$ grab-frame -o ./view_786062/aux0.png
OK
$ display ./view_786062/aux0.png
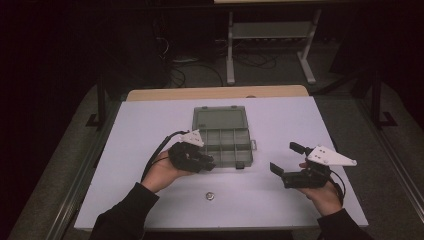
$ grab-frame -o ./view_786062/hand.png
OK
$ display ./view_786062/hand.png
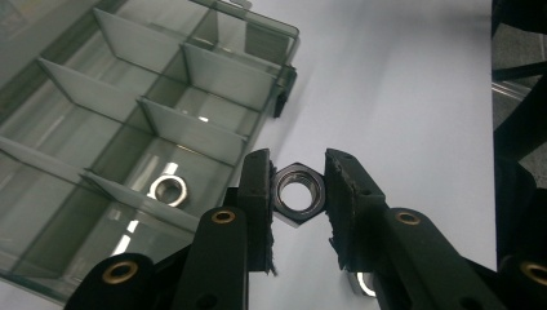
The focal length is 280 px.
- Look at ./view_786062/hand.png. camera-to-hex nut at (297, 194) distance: 18.7 cm
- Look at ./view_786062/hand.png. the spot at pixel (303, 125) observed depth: 21.2 cm
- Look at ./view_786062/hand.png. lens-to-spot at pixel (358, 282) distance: 15.9 cm
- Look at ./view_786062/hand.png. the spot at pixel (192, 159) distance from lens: 18.6 cm
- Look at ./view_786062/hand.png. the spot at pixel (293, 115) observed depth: 21.5 cm
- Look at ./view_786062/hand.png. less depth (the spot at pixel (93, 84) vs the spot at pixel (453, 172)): the spot at pixel (93, 84)
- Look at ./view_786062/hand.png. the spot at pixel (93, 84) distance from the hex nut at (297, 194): 13.9 cm
